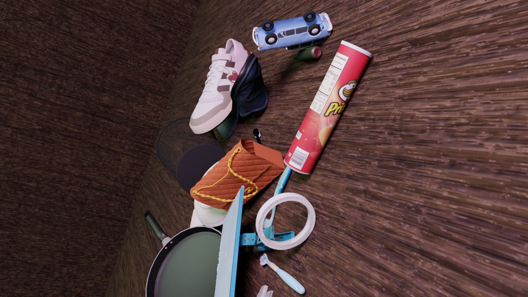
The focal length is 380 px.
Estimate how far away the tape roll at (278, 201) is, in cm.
57.4
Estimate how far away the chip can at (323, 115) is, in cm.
61.0
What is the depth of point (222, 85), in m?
0.972
